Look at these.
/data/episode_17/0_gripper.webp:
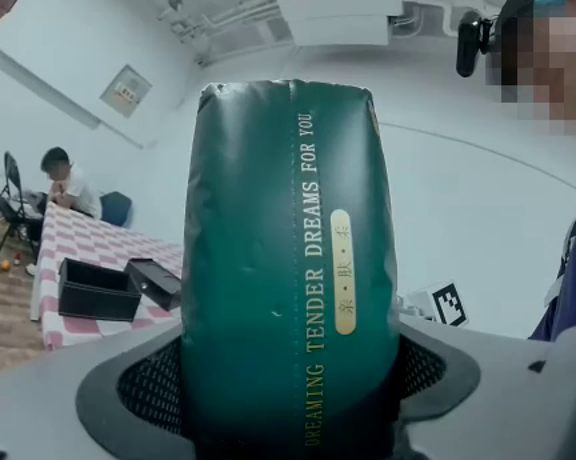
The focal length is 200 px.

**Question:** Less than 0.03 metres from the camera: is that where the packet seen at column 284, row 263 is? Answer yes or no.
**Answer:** No.

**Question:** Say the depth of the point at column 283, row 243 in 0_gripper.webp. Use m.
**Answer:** 0.07 metres.

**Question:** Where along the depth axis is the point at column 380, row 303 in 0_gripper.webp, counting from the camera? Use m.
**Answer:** 0.07 metres.

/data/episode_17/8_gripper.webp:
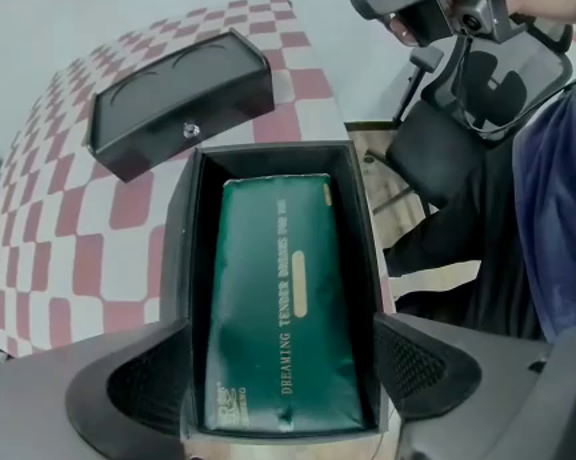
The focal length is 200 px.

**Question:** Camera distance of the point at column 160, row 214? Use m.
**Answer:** 0.23 metres.

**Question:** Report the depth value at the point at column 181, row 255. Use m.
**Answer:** 0.12 metres.

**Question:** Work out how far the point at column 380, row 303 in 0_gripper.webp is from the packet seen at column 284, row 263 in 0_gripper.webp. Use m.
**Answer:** 0.04 metres.

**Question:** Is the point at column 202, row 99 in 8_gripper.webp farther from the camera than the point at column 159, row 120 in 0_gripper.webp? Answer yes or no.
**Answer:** No.

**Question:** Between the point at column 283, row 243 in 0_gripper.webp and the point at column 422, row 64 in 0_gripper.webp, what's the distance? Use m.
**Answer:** 1.98 metres.

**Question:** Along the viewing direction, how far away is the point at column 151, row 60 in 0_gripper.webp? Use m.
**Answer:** 1.82 metres.

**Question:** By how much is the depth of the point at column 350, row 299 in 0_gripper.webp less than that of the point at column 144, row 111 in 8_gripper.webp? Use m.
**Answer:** 0.12 metres.

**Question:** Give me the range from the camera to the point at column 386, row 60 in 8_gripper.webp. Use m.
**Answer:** 0.70 metres.

